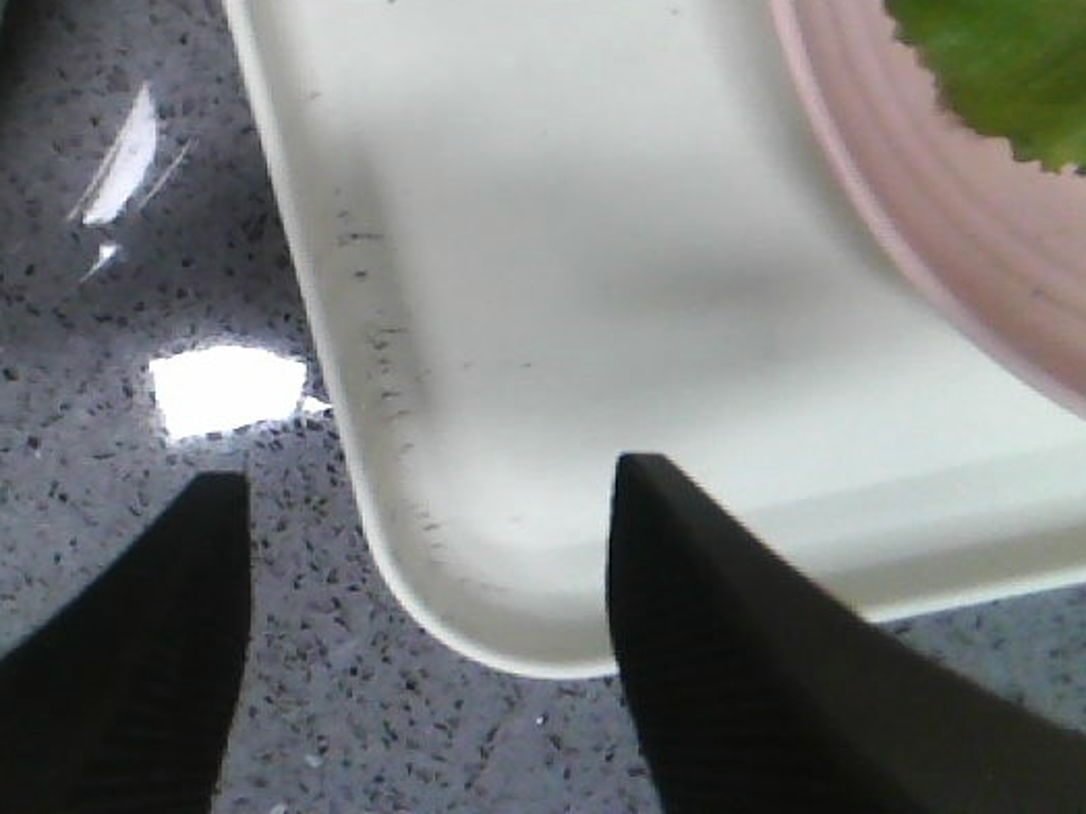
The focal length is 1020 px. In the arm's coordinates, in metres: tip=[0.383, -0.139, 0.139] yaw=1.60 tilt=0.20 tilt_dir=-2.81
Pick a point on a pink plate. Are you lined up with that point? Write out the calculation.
Pink plate: at (1002, 243)
Where the gripper would land: (438, 379)
Offset right in the picture ≈ 0.094 m
Offset up in the picture ≈ 0.026 m
Picture right, in the arm's axes = (cos(yaw), sin(yaw)) = (cos(1.60), sin(1.60)) = (-0.029, 1.000)
Picture up, in the arm's axes = (-sin(yaw), cos(yaw)) = (-1.000, -0.029)
Move = offset right × picture right + offset up × picture up = 0.094 × (-0.029, 1.000) + 0.026 × (-1.000, -0.029) = (-0.029, 0.093) m
Goal = tip + move = (0.383, -0.139) + (-0.029, 0.093) = (0.354, -0.046) m
Length of the move = √((-0.029)² + 0.093²) = 0.097 m
Lined up (within 0.02 m)? 0.097 ≥ 0.02, so no
